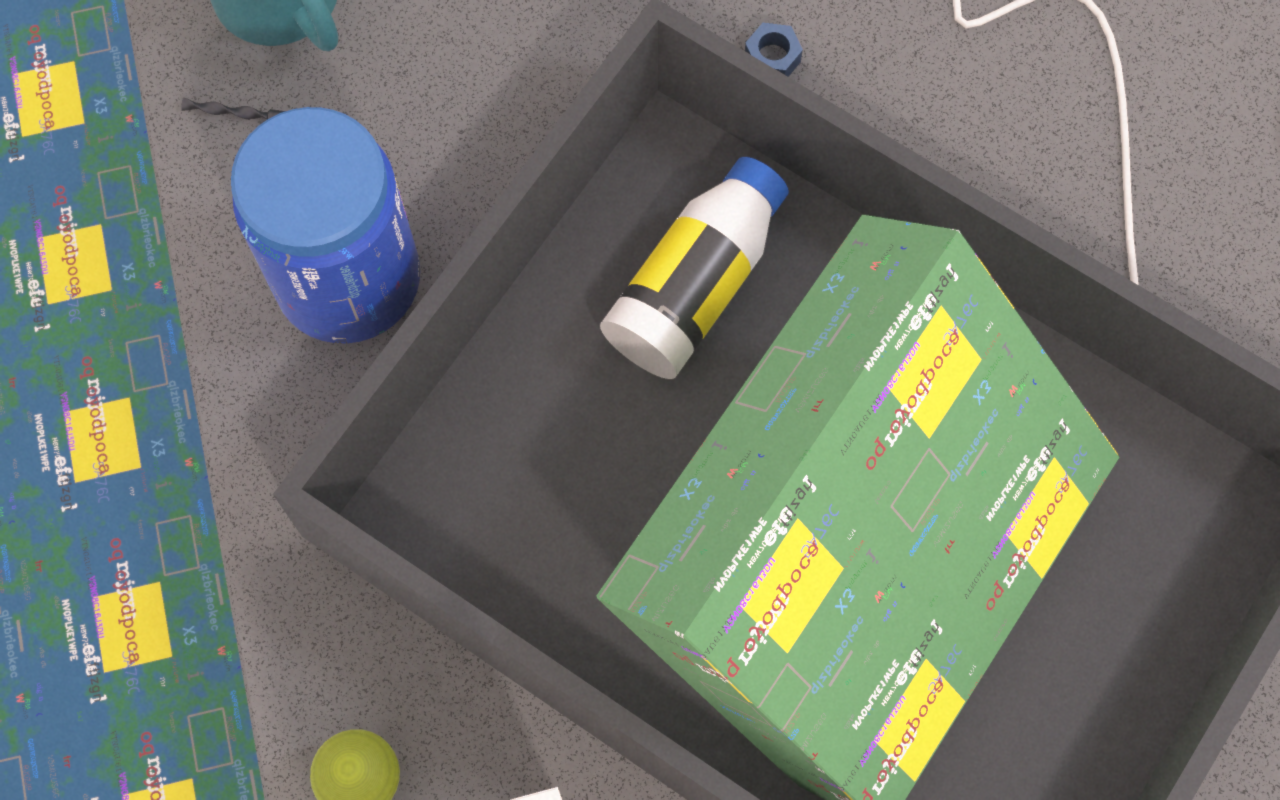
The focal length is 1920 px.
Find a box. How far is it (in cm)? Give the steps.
Position in the image: (867, 515)
Endpoints: (732, 723), (1018, 314)
Apparent span = √((1018 - 732)² + (723 - 314)²) = 499 px
Actual span ≈ 21.3 cm
Depth = focal length × actual span / apparent span = 1920 × 21.3 / 499 = 82.0 cm
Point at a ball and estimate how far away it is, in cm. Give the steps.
Position in the image: (355, 768)
Endpoints: (312, 764), (398, 764)
Apparent span = 398 - 312 = 86 px
Actual span ≈ 3.8 cm
Depth = focal length × actual span / apparent span = 1920 × 3.8 / 86 = 84.8 cm
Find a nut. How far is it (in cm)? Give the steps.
Position in the image: (779, 39)
Endpoints: (755, 31), (801, 58)
Apparent span = √((801 - 755)² + (58 - 31)²) = 53 px
Actual span ≈ 2.8 cm
Depth = focal length × actual span / apparent span = 1920 × 2.8 / 53 = 101.4 cm
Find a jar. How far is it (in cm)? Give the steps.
Position in the image: (326, 224)
Endpoints: (256, 260), (398, 189)
Apparent span = √((398 - 256)² + (260 - 189)²) = 159 px
Actual span ≈ 7.1 cm
Depth = focal length × actual span / apparent span = 1920 × 7.1 / 159 = 85.7 cm
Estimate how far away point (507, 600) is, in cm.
90.6
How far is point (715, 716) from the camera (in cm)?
88.8
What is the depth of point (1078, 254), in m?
0.882
